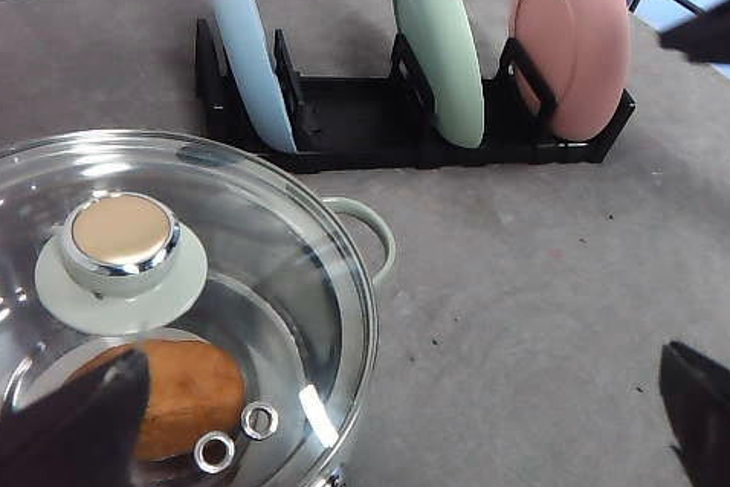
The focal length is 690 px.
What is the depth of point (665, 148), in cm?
78.2
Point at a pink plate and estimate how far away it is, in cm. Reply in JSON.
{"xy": [568, 14], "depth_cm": 60.8}
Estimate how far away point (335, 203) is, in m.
0.435
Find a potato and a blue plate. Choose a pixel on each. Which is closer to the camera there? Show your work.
Potato: at (196, 380), depth ~ 35.9 cm
Blue plate: at (235, 8), depth ~ 47.3 cm
Compare the depths: 35.9 < 47.3
Closer to the camera: potato
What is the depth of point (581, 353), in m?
0.553
